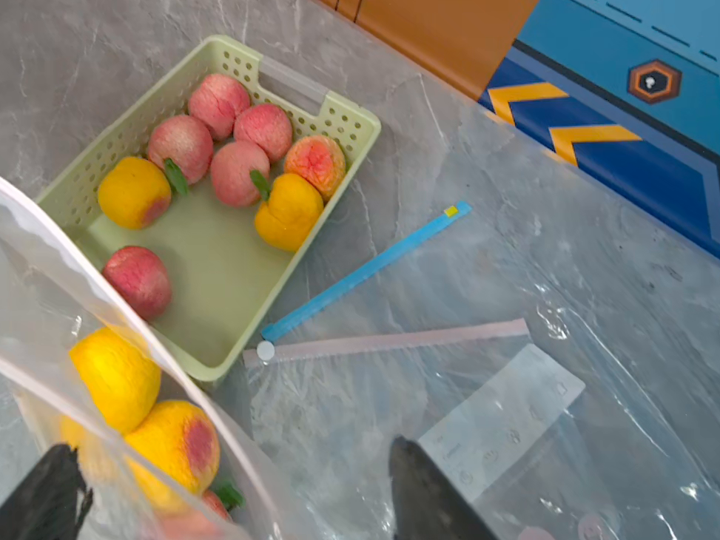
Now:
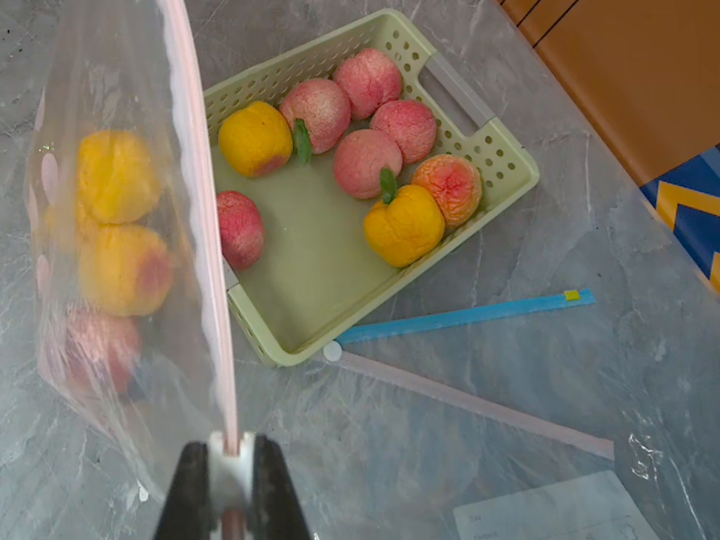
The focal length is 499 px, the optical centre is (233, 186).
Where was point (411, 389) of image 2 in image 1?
[346, 352]
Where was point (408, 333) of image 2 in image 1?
[327, 304]
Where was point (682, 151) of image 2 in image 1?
[493, 59]
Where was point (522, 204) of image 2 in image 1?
[384, 153]
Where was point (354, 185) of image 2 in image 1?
[234, 195]
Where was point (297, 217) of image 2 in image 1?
[196, 245]
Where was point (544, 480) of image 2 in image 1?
[482, 378]
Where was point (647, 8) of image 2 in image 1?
out of view
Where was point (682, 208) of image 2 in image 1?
[513, 104]
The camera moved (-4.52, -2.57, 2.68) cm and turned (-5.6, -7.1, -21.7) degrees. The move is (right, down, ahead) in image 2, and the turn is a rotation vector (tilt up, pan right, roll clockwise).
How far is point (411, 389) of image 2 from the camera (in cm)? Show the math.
Match in image 1: (346, 352)
Lens distortion: small, but non-square pixels can throw off triangulation
Depth ~ 41.9 cm
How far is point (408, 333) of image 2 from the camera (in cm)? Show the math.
Match in image 1: (327, 304)
Lens distortion: small, but non-square pixels can throw off triangulation
Depth ~ 44.2 cm
